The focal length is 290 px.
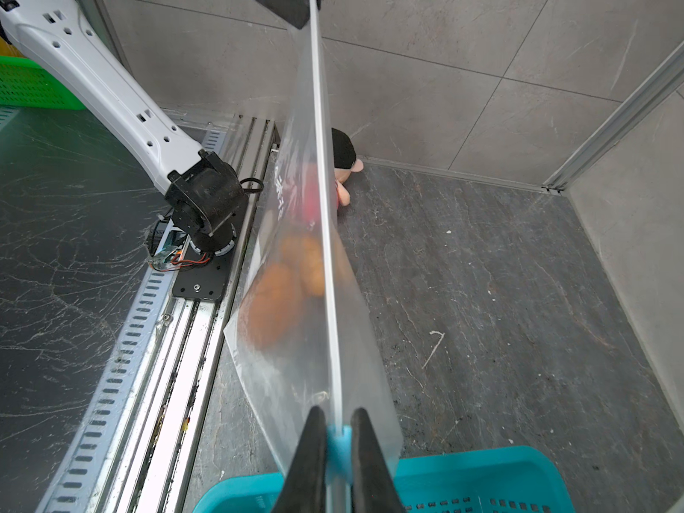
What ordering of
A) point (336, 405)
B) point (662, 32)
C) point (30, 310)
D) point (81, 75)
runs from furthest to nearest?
point (662, 32) > point (30, 310) > point (81, 75) > point (336, 405)

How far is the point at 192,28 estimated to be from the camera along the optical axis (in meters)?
0.520

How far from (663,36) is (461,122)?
327 millimetres

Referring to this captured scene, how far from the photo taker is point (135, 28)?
1.719ft

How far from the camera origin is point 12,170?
1.587 feet

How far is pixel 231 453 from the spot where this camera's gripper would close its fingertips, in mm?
324

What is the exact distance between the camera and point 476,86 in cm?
56.9

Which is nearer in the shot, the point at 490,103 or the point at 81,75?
the point at 81,75

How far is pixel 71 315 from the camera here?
38.8cm

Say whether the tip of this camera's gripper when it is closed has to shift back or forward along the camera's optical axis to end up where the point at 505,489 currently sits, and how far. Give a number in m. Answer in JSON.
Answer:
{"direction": "forward", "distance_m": 0.231}

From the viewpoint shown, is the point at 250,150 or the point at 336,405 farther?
the point at 250,150

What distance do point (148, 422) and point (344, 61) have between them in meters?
0.618

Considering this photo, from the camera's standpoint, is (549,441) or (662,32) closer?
(549,441)

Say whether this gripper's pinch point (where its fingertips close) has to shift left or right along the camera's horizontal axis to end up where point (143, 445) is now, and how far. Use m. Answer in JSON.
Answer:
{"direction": "left", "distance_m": 0.230}

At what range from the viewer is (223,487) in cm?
24.2

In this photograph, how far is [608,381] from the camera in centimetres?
45.6

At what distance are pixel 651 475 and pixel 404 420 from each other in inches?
13.97

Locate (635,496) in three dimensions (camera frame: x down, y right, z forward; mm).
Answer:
(298, 391, 380)

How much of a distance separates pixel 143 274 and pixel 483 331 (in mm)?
536

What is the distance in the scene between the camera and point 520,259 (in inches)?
21.92

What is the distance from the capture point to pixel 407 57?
53.6cm

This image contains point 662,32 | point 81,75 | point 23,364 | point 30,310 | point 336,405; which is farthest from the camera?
point 662,32

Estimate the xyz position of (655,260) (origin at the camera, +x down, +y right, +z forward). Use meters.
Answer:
(0.007, 0.573, 0.519)

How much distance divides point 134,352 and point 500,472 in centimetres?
46.3

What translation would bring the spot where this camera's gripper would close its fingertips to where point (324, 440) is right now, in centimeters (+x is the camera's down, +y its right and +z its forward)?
(-0.4, -0.6, -1.7)

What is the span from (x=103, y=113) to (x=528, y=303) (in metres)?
0.666

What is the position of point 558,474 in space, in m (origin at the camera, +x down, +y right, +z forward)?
(0.202, 0.215, 0.283)
